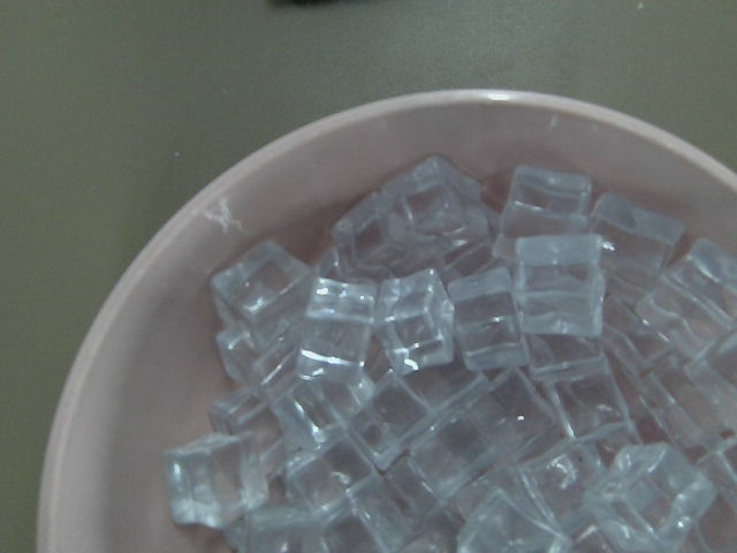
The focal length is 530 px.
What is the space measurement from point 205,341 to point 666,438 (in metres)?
0.143

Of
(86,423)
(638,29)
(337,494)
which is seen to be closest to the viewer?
(86,423)

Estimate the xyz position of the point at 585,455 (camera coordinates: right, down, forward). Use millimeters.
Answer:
(68, 57, 168)

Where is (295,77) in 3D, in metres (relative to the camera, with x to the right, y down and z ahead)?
(-0.032, -0.084, 0.228)

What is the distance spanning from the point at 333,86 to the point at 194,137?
6.3 centimetres

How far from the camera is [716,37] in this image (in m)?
0.236

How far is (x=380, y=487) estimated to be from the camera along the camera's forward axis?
0.558ft

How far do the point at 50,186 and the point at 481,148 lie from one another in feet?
0.592

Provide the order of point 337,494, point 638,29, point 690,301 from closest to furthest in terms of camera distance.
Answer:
point 690,301 < point 337,494 < point 638,29

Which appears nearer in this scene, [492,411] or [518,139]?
[518,139]

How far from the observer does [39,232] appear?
21.9 centimetres

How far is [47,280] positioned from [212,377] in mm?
101

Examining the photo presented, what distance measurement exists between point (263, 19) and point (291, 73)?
1.06 inches

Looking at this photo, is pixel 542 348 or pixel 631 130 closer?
pixel 631 130

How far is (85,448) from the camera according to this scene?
0.124m

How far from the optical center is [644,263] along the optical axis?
0.498ft

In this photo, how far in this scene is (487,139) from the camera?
0.464ft

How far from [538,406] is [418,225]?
2.74 inches

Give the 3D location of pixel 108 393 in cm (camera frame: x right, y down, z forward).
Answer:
(-6.3, 2.9, 12.8)

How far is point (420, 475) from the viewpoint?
171 mm

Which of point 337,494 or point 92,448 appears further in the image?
point 337,494

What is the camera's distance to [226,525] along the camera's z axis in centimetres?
16.0

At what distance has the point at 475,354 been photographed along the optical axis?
0.551ft
